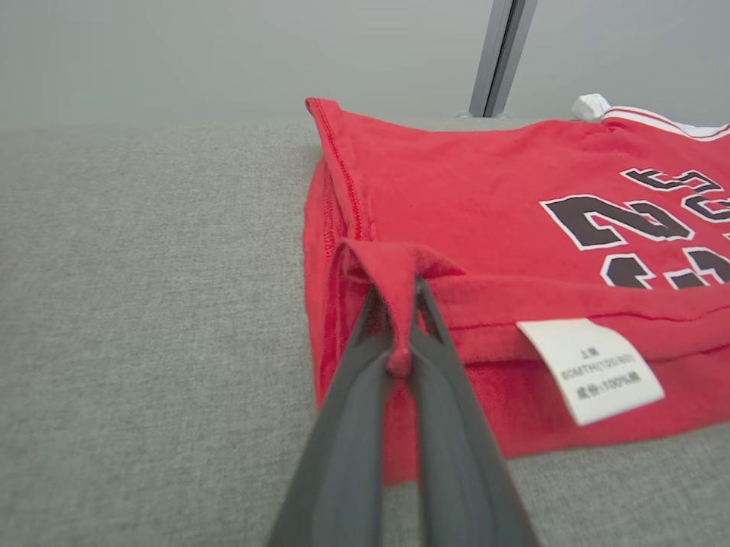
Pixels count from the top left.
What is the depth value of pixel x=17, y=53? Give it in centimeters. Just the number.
49.9
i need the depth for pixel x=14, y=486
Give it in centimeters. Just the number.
11.8
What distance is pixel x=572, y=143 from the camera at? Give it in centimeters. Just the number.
26.3
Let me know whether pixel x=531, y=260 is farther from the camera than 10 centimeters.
Yes
